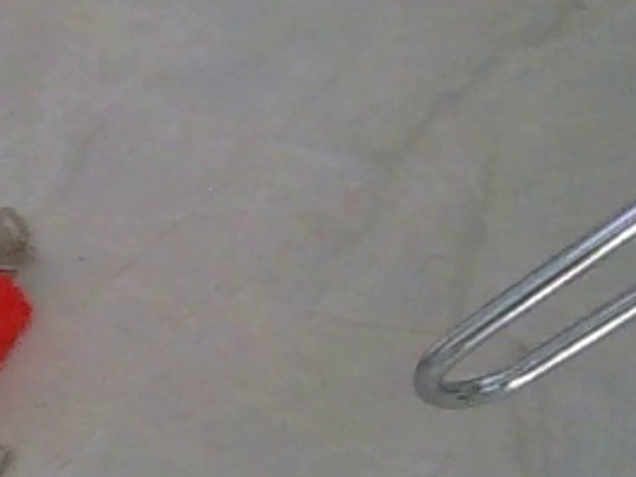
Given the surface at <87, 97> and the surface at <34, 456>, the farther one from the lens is the surface at <87, 97>.
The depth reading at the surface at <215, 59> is 36.0 cm.
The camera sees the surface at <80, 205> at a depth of 32.4 cm.
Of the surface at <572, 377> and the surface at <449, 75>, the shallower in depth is the surface at <572, 377>.
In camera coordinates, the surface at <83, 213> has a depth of 32.1 cm.
